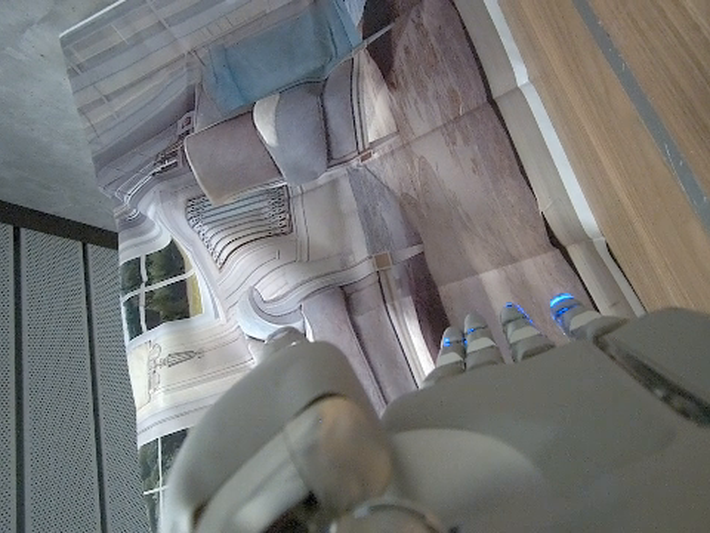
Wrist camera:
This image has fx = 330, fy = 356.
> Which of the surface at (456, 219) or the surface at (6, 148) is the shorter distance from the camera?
surface at (456, 219)
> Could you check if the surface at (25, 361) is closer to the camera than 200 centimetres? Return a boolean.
True
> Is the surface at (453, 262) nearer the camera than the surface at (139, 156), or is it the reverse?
surface at (453, 262)
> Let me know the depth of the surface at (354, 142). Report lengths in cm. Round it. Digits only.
55
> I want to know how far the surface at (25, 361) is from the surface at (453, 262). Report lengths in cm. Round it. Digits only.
140
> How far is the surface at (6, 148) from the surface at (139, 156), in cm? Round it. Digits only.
68
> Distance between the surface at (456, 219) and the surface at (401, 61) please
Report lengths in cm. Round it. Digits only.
26
